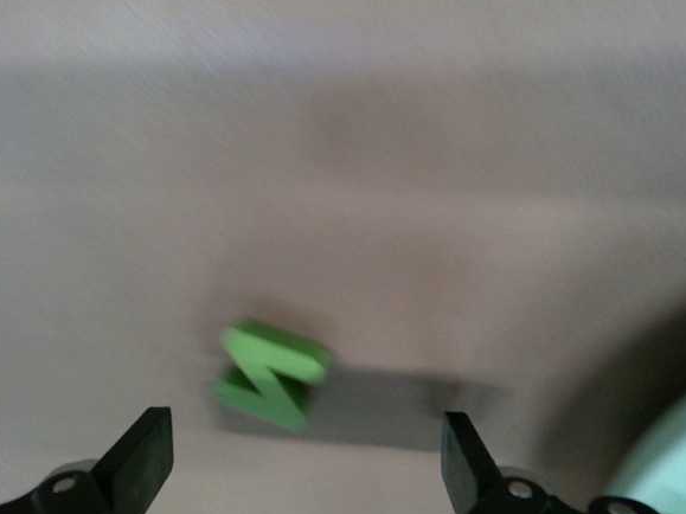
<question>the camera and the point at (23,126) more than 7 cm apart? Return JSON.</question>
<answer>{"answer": true}</answer>
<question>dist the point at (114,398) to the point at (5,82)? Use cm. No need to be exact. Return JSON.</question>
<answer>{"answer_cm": 11}</answer>
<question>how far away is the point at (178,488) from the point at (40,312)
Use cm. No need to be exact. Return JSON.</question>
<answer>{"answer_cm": 8}</answer>
